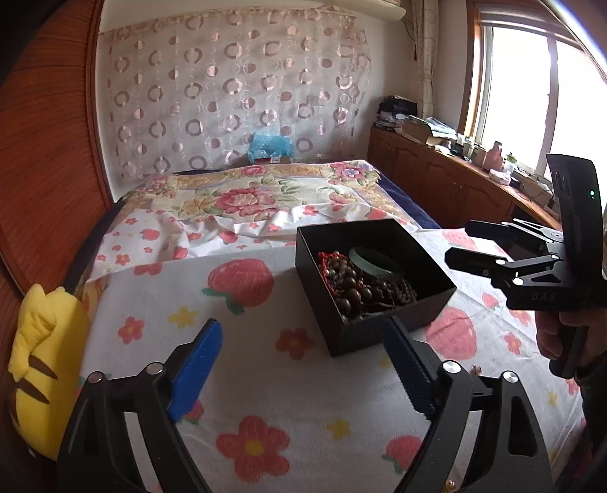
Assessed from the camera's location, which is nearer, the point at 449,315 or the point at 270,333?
the point at 270,333

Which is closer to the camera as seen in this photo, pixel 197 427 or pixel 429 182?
pixel 197 427

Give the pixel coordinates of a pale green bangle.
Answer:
(374, 262)

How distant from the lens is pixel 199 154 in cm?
167.9

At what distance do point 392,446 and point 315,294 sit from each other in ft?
0.507

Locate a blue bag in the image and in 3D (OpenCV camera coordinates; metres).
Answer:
(269,146), at (-0.278, -0.931, 1.782)

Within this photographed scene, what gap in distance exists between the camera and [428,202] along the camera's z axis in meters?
1.503

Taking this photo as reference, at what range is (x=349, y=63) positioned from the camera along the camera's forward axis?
145.9cm

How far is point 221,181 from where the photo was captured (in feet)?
3.713

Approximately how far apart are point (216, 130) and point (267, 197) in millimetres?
1088

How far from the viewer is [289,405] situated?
0.158m

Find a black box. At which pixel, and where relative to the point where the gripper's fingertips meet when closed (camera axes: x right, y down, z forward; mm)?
(376,334), offset (62, 30, 54)

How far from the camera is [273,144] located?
1783mm

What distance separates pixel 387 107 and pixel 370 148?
18.25 inches

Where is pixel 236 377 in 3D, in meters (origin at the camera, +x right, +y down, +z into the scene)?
(-0.056, 0.100, 0.172)

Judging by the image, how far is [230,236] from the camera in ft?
2.496

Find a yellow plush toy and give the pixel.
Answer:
(42, 364)

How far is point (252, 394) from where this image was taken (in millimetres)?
163

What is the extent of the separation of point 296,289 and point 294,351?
0.245 feet

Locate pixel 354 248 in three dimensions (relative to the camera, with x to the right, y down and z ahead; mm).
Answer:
(61, -11, 278)

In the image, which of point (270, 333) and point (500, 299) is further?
point (500, 299)
